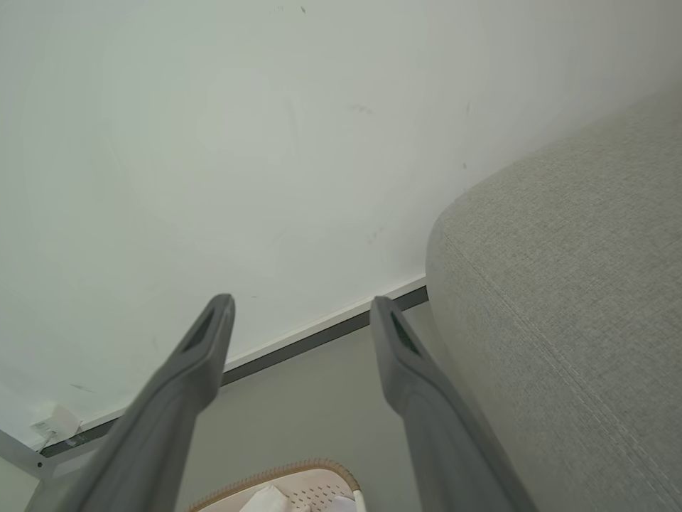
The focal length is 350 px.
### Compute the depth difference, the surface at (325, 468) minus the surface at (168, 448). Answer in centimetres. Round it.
Depth-wise, the surface at (325, 468) exceeds the surface at (168, 448) by 36 cm.

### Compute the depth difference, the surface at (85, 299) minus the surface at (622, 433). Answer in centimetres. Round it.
Depth-wise, the surface at (85, 299) exceeds the surface at (622, 433) by 50 cm.

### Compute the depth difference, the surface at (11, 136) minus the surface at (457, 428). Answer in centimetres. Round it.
Depth-wise, the surface at (11, 136) exceeds the surface at (457, 428) by 46 cm.

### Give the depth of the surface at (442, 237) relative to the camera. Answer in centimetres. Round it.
Looking through the camera, the surface at (442, 237) is about 41 cm away.

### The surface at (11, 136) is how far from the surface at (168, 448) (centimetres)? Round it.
The surface at (168, 448) and the surface at (11, 136) sit about 74 cm from each other.

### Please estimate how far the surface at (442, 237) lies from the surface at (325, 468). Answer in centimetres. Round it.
The segment joining the surface at (442, 237) and the surface at (325, 468) has a length of 32 cm.

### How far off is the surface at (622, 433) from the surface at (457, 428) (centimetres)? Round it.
The estimated distance from the surface at (622, 433) to the surface at (457, 428) is 19 cm.

